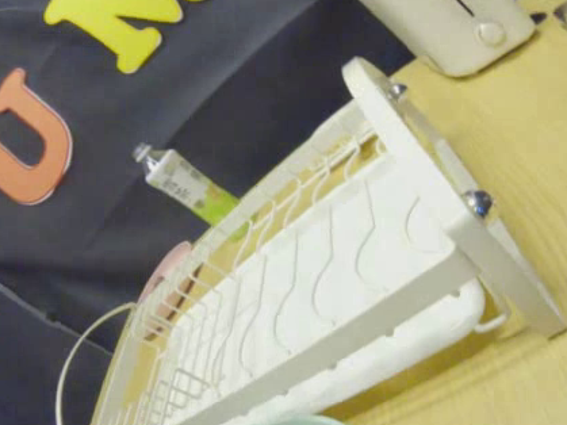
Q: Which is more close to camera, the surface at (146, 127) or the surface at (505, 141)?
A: The surface at (505, 141) sits closer.
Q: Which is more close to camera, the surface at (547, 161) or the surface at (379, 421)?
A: The surface at (379, 421) sits closer.
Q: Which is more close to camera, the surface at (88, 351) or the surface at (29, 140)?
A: The surface at (29, 140) sits closer.
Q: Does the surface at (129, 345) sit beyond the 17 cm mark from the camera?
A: yes
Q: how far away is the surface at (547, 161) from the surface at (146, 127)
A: Around 77.9 cm.
